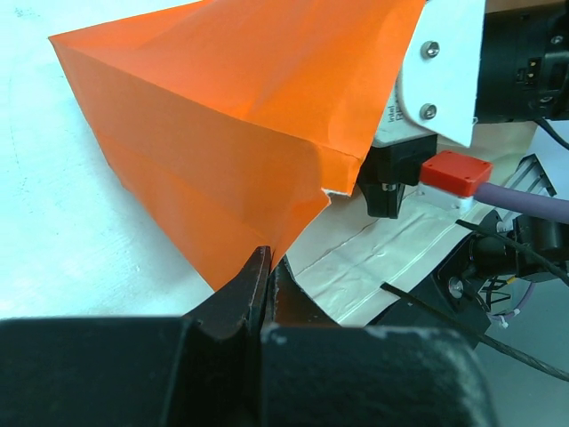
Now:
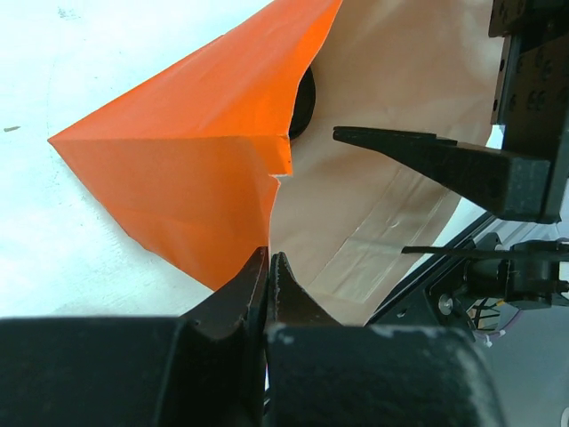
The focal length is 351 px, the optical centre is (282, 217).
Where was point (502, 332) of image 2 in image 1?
[517, 311]
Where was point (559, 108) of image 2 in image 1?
moved
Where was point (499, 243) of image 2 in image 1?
[499, 220]
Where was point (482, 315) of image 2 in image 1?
[491, 299]
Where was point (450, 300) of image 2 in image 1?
[459, 282]
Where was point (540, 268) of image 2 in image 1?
[551, 235]
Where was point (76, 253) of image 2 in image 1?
[54, 266]
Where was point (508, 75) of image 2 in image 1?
moved
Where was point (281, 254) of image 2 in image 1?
on the gripper
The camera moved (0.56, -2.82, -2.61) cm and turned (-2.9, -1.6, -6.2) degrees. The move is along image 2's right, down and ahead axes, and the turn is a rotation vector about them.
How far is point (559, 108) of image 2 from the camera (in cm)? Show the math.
Match in image 1: it moved, so can't triangulate
Depth ≈ 11.2 cm
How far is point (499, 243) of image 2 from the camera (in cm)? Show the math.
Match in image 1: (499, 220)
Lens distortion: small
With the camera's turn undone = (499, 220) rotated by (2.9, 1.6, 6.2) degrees = (512, 227)
Disparity in y = 227 − 243 = -16 px
Pixels from centre = 227 − 217 = 10 px
Depth = (focal length × move down − pixels from centre × move ahead) ÷ disparity = (351 × (-2.82) − 10 × (-2.61)) ÷ (-16) = (-989.82 − (-26.1)) ÷ (-16) = -963.72 ÷ (-16) = 60.2 cm
